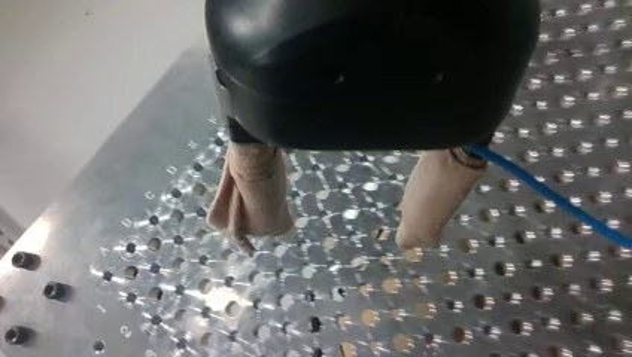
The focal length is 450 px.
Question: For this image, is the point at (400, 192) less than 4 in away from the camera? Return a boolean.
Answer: False

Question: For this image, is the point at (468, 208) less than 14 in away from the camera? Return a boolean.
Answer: True

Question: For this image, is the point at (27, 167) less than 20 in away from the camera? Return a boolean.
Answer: False

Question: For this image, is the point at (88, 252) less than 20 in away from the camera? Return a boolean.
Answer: True

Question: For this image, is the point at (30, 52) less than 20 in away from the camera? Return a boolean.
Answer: False

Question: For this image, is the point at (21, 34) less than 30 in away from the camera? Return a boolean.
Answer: False

